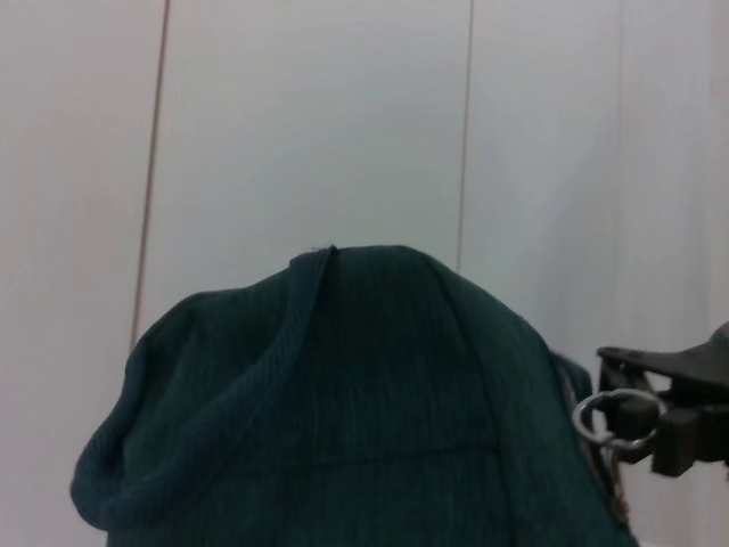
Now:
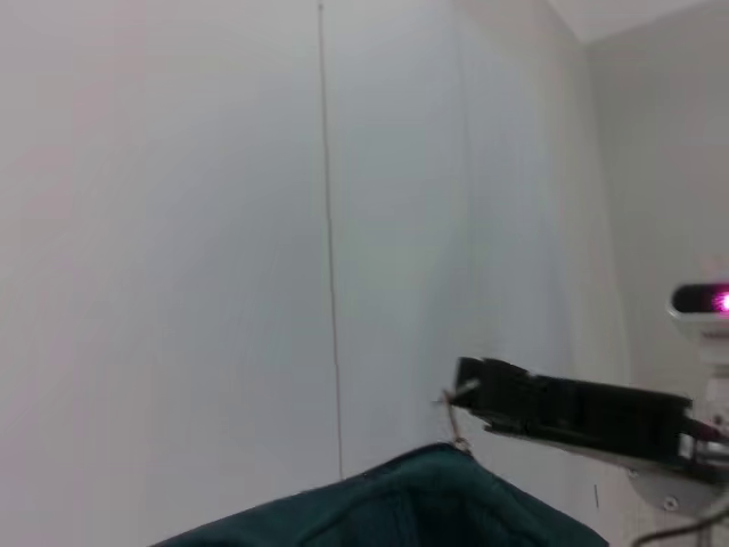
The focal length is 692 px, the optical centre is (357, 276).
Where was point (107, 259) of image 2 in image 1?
[265, 135]
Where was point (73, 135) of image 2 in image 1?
[243, 20]
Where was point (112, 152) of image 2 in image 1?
[274, 38]
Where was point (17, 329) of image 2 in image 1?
[192, 188]
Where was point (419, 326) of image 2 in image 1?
[544, 229]
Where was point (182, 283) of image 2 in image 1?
[327, 163]
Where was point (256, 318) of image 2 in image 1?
[389, 203]
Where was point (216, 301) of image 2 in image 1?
[355, 183]
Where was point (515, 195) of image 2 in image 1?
[666, 106]
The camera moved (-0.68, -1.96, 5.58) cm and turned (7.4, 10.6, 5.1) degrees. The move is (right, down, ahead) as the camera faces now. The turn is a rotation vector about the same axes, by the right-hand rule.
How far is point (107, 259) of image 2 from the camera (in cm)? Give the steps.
Same point in image 1: (265, 135)
Lens distortion: small
Corrected for the turn = (265, 135) rotated by (-7.4, -10.6, -5.1) degrees = (124, 237)
Disparity in y = 237 - 259 = -22 px
Pixels from centre = 237 - 276 = -39 px
Depth = (focal length × move down - pixels from centre × move ahead) / disparity = (692 × (-1.96) - (-39) × 5.58) / (-22) = (-1356.32 - (-217.62)) / (-22) = -1138.7 / (-22) = 51.8 cm
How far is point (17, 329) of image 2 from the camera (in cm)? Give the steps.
Same point in image 1: (192, 188)
Lens distortion: small
Corrected for the turn = (192, 188) rotated by (-7.4, -10.6, -5.1) degrees = (47, 297)
Disparity in y = 297 - 329 = -32 px
Pixels from centre = 297 - 276 = 21 px
Depth = (focal length × move down - pixels from centre × move ahead) / disparity = (692 × (-1.96) - 21 × 5.58) / (-32) = (-1356.32 - 117.18) / (-32) = -1473.5 / (-32) = 46.0 cm
